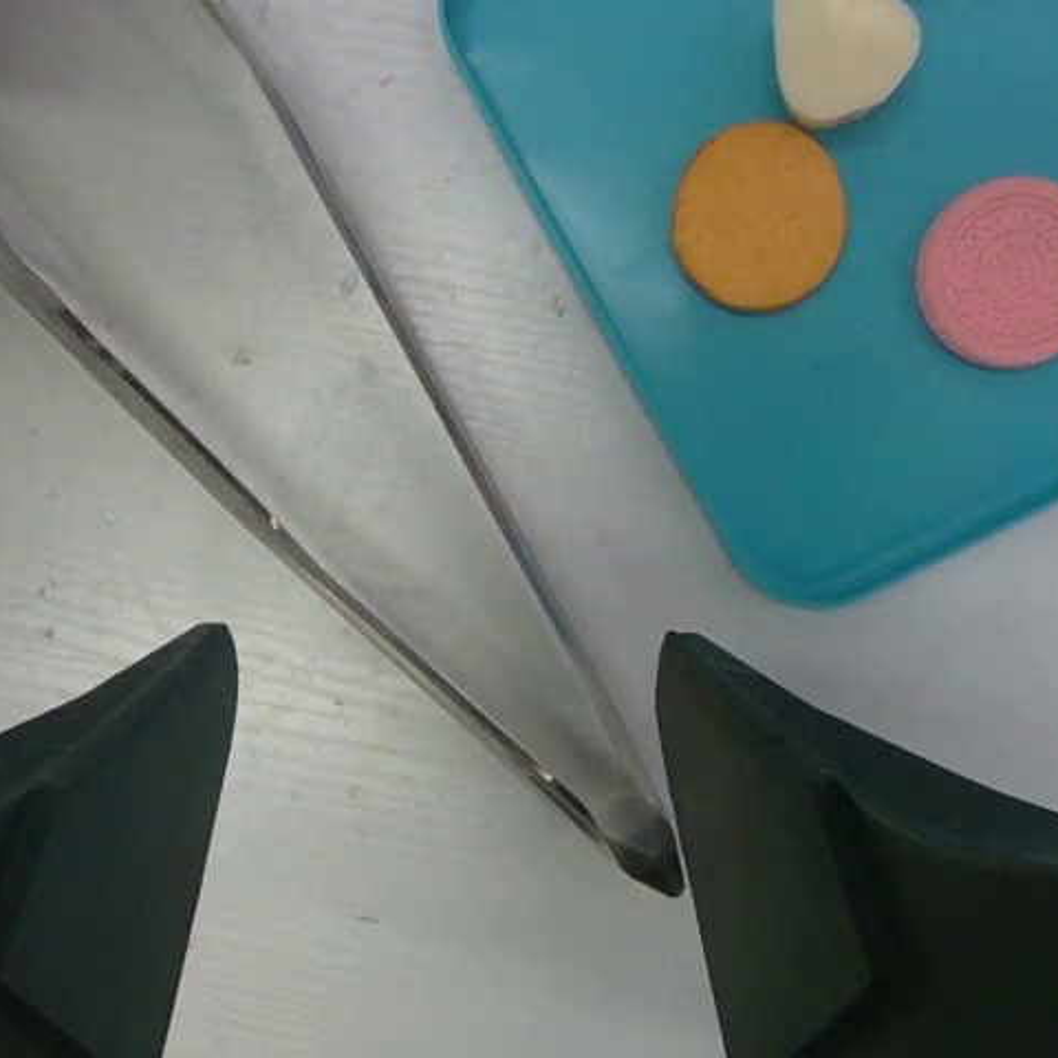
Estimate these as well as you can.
Input: how far apart the orange cookie near 761,219 and the pink cookie near 1015,270
I need it in cm.
Output: 6.1
Input: Check whether the width of the orange cookie near 761,219 is under 9 centimeters. Yes or no?
Output: yes
Input: How far away does the pink cookie near 1015,270 sit from the point where this was shot in cm?
Output: 22.4
Input: At what distance from the camera does the orange cookie near 761,219 appear in cm?
Output: 22.5
